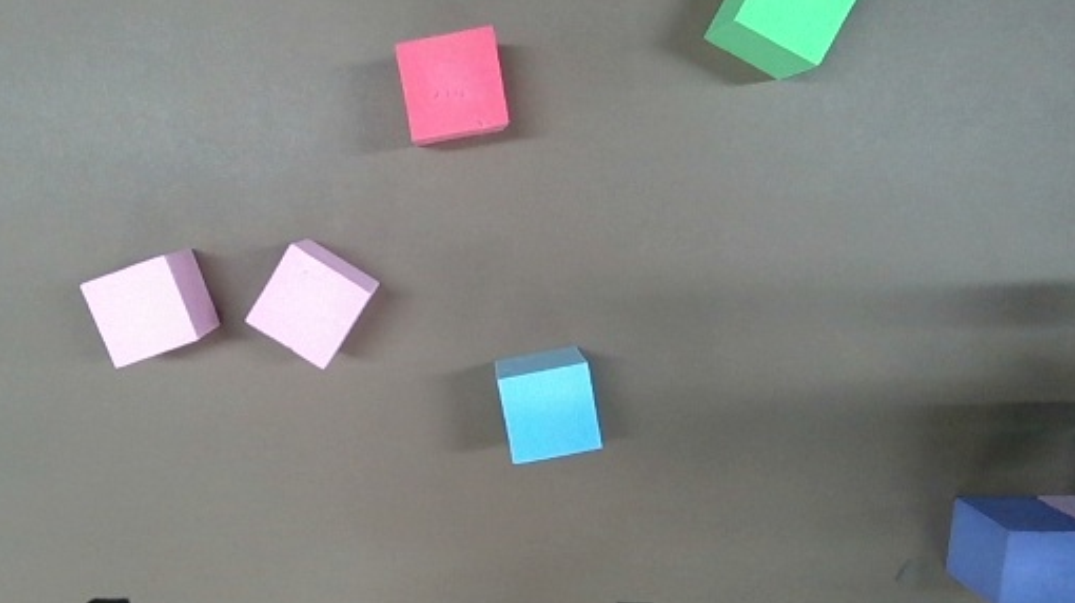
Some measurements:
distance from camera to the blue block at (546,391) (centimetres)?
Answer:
roughly 53.6cm
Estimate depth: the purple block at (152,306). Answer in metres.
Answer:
roughly 0.532m
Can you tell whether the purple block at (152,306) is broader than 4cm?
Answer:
yes
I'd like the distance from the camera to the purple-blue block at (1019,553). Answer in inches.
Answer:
roughly 21.6in
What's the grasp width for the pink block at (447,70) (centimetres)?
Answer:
roughly 6.0cm
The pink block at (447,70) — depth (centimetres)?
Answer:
roughly 50.3cm
